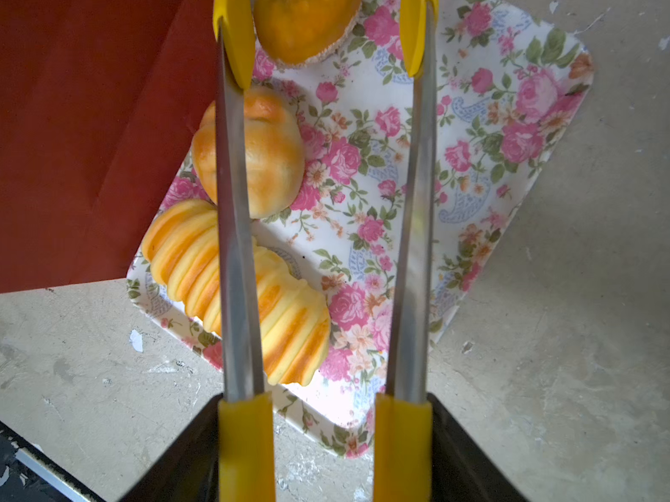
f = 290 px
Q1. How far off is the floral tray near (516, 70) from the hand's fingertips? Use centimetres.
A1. 22.9 centimeters.

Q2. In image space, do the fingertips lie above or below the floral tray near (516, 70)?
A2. Below.

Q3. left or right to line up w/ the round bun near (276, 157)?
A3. Left.

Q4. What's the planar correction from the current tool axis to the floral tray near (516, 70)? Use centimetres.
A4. Right by 13.0 centimeters / up by 10.1 centimeters.

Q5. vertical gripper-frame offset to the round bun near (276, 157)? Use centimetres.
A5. Up by 5.6 centimeters.

